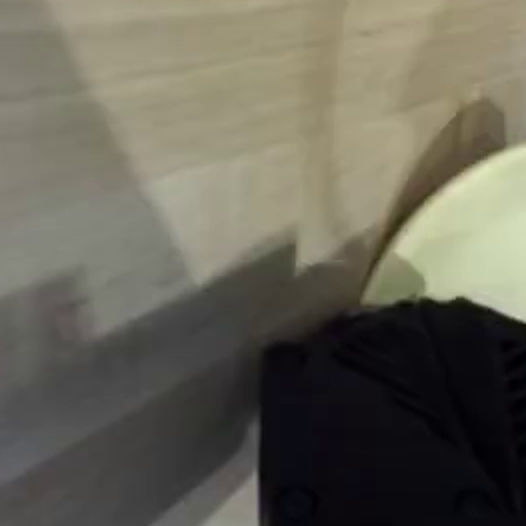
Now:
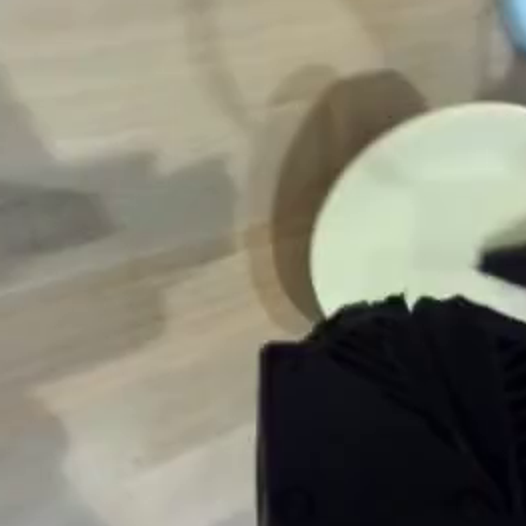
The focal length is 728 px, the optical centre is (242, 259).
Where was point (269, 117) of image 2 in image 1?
[416, 120]
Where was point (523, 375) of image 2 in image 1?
on the gripper
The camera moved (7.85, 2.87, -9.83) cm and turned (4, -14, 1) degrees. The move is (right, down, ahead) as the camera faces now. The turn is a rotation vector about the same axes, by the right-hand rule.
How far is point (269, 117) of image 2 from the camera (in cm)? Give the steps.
Same point in image 1: (416, 120)
Lens distortion: small
With the camera's turn undone = (416, 120) rotated by (-4, 14, -1) degrees = (614, 157)
Disparity in x = 614 - 269 = 345 px
Pixels from centre = 614 - 242 = 372 px
Depth = (focal length * move right - pixels from centre * move ahead) / disparity = (728 * 7.85 - 372 * (-9.83)) / 345 = (5714.8 - (-3656.76)) / 345 = 9371.56 / 345 = 27.2 cm
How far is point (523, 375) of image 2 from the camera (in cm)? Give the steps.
Same point in image 1: it moves with the camera, so can't triangulate
Depth: about 15.9 cm
